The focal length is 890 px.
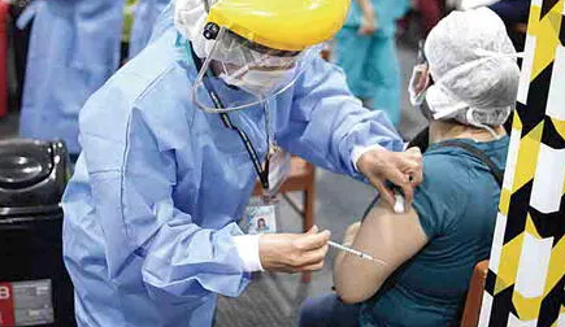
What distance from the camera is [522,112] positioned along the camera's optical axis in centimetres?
137

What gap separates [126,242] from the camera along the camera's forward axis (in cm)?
157

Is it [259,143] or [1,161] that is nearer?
[259,143]

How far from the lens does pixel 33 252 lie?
2160 mm

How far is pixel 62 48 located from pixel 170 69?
229 cm

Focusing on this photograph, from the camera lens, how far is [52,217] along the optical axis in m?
2.12

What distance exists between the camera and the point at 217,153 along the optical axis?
1.68 m

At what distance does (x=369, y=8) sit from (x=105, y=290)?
2.95 m

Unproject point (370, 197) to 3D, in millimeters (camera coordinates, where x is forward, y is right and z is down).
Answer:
(3986, 393, 153)

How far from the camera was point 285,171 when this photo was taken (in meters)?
2.04

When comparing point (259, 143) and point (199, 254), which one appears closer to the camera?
point (199, 254)

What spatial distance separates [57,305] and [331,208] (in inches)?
70.7

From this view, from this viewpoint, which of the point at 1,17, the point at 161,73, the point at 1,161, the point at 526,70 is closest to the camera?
the point at 526,70

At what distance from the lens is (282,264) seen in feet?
4.93

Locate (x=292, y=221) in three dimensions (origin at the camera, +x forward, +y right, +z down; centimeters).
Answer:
(371, 4, 24)

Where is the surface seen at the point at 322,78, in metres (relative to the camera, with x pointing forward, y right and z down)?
(1.98, 0.09, -0.19)

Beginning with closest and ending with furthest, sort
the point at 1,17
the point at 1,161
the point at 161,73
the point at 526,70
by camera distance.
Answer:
the point at 526,70, the point at 161,73, the point at 1,161, the point at 1,17

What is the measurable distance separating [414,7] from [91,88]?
3.55 m

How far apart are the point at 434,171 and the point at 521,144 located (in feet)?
1.19

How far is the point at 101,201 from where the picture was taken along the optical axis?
5.12 feet

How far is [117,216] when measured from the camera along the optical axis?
5.08ft

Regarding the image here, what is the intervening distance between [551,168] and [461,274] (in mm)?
499

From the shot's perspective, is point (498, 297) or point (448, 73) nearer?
point (498, 297)
